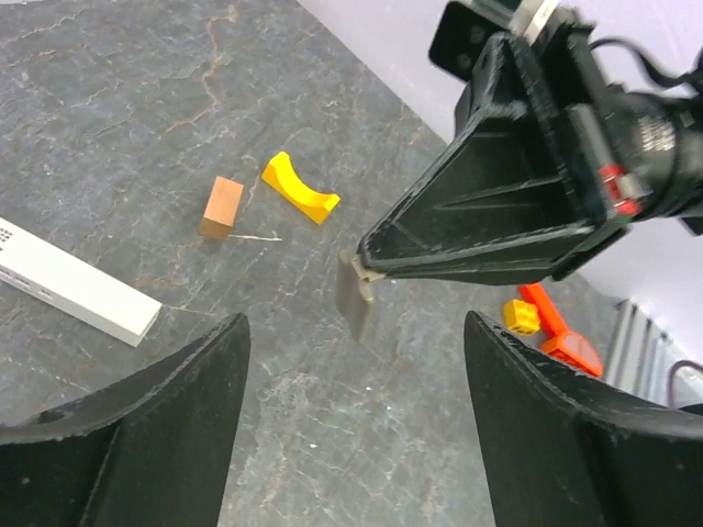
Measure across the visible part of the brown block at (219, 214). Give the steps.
Actual span ≈ 5.3 cm
Endpoints: (212, 237), (231, 181)
Span in the image = √((231 - 212)² + (237 - 181)²) = 59 px
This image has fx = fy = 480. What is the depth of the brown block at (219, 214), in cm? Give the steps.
Depth = focal length · actual span / span in the image = 480 · 5.3 / 59 = 43.1 cm
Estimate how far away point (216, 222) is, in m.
0.392
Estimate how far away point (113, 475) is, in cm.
6.5
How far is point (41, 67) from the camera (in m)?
0.417
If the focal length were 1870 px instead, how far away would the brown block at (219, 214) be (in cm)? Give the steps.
Depth = focal length · actual span / span in the image = 1870 · 5.3 / 59 = 168.0 cm
